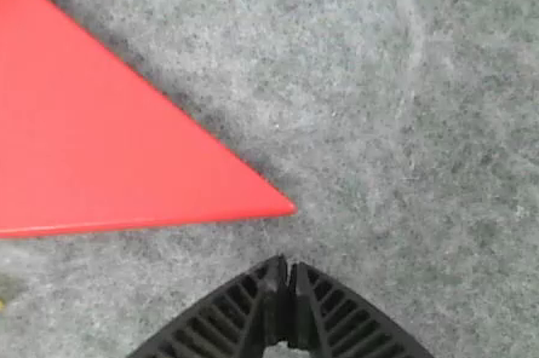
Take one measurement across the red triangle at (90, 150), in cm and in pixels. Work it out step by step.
Actual size ≈ 4.5 cm
Edges: (18, 238), (147, 82)
Size in pixels = sqrt((147 - 18)^2 + (238 - 82)^2) = 202 px
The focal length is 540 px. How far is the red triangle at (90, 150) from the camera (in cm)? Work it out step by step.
Distance = focal length * actual size / size in pixels = 540 * 4.5 / 202 = 12.0 cm
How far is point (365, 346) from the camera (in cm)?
9.8
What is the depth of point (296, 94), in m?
0.14
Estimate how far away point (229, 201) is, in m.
0.13
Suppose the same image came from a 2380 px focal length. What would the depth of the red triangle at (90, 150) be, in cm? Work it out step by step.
Distance = focal length * actual size / size in pixels = 2380 * 4.5 / 202 = 53.0 cm
